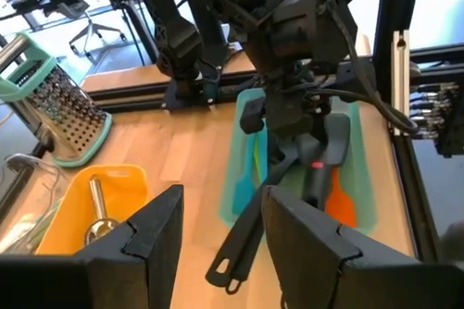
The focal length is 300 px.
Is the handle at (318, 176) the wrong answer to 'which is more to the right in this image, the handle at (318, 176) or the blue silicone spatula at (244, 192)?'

no

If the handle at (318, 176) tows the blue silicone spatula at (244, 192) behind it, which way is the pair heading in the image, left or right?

right

